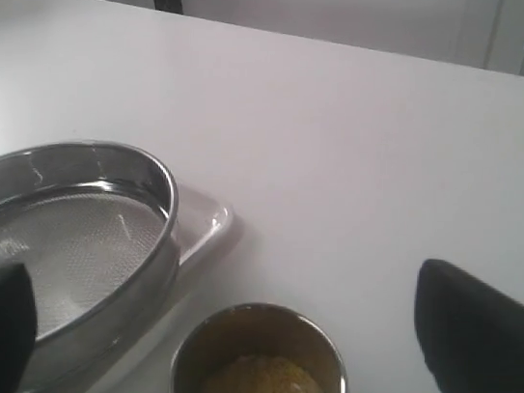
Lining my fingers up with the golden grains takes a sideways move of 0.02 m to the right.
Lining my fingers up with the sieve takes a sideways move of 0.03 m to the left.
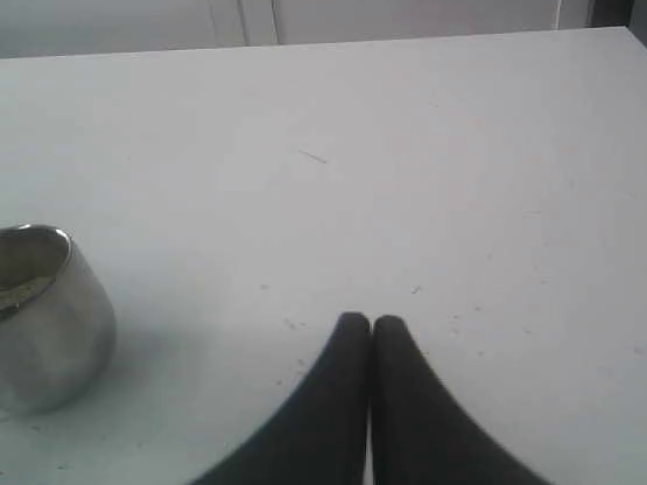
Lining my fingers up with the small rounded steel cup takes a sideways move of 0.16 m to the left.
